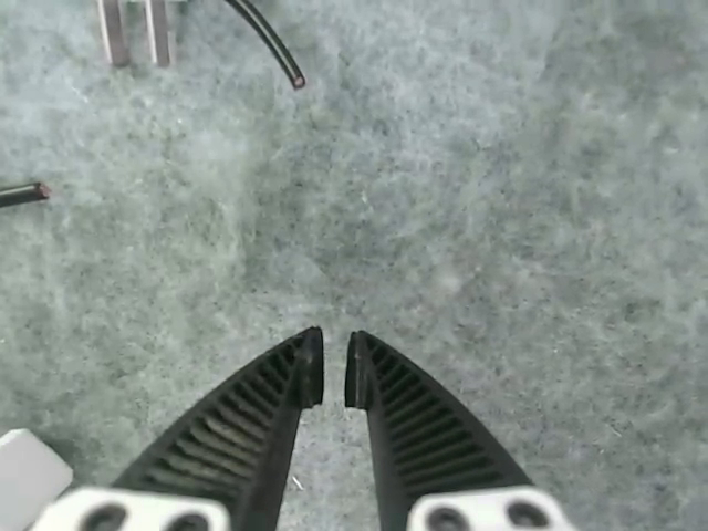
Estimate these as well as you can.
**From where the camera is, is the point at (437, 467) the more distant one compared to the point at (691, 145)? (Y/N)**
N

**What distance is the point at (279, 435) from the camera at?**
In this image, the depth of the point at (279, 435) is roughly 3.7 inches.

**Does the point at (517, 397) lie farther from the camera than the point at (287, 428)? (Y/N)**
Y

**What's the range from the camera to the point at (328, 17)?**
The point at (328, 17) lies at roughly 5.0 inches from the camera.

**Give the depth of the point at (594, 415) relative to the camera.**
The z-distance from the camera to the point at (594, 415) is 5.4 inches.

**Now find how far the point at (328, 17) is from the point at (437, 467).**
From the point at (437, 467) to the point at (328, 17) it is 4.2 inches.

